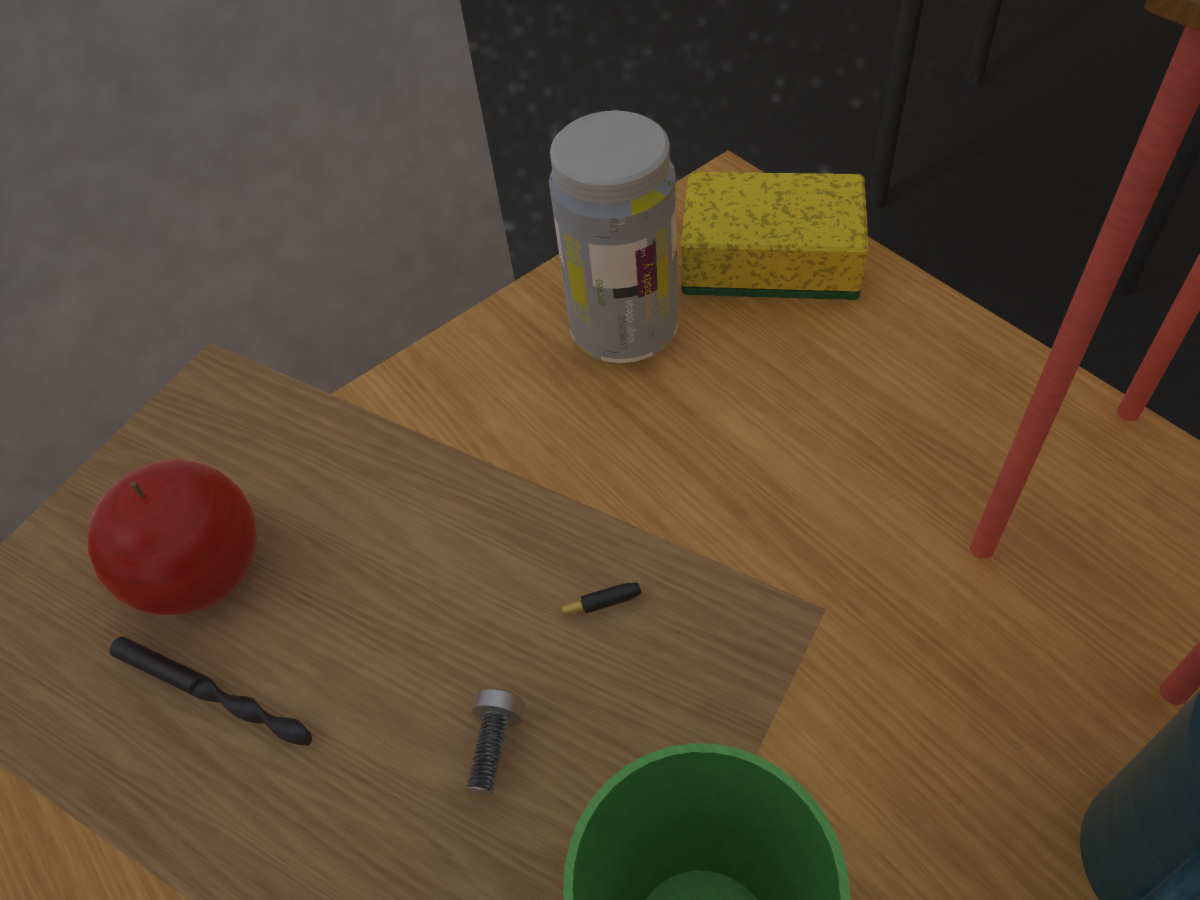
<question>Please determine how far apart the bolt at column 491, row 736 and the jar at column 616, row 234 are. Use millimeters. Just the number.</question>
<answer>247</answer>
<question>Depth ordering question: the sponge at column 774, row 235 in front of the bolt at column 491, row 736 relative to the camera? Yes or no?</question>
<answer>No</answer>
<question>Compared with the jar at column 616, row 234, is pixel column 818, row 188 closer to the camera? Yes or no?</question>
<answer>No</answer>
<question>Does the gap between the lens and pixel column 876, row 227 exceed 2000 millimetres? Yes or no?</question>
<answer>No</answer>
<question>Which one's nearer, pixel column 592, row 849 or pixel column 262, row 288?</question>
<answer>pixel column 592, row 849</answer>
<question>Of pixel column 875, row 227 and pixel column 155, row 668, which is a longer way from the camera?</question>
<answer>pixel column 875, row 227</answer>
